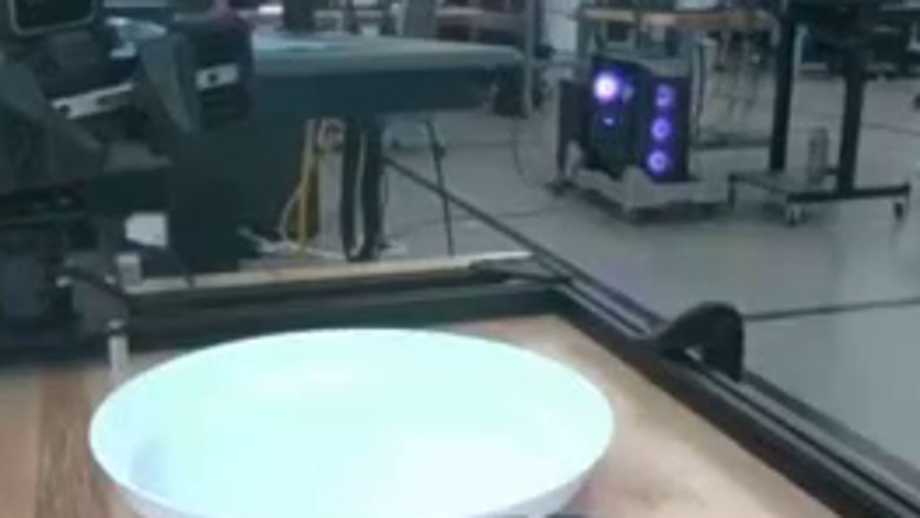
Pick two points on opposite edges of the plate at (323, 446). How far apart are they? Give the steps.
Actual span: about 24.3 cm
Edge pixels: (92, 448), (603, 448)
Span in the image = 603 - 92 = 511 px
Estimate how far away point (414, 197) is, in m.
4.567
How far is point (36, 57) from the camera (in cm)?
55.6
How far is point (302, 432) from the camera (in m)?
0.621
